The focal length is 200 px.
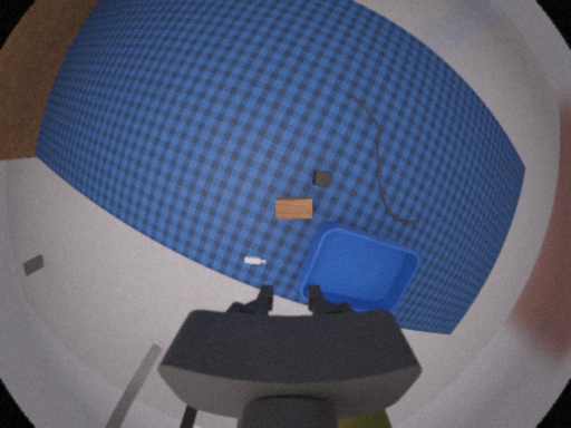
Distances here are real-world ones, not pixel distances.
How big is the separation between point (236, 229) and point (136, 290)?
1591mm

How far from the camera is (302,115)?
367mm

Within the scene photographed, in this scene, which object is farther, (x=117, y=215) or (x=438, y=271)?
(x=438, y=271)

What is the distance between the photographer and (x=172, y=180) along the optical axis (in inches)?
15.20

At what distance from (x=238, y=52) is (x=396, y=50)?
37.2 centimetres

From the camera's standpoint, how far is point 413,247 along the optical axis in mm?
437

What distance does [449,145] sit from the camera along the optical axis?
382 mm

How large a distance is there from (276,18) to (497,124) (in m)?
0.742

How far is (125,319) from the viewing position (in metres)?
1.400

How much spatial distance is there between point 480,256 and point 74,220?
2.722m

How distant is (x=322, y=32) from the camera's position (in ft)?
1.058

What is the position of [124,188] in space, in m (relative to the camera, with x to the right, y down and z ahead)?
(-0.389, -0.061, 0.384)

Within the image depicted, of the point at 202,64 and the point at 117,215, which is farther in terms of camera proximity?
the point at 117,215

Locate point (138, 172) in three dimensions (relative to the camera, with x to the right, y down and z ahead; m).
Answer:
(-0.336, -0.096, 0.378)

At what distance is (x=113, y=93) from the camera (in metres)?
0.327

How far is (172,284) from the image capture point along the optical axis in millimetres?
1307

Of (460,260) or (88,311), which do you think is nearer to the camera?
(460,260)
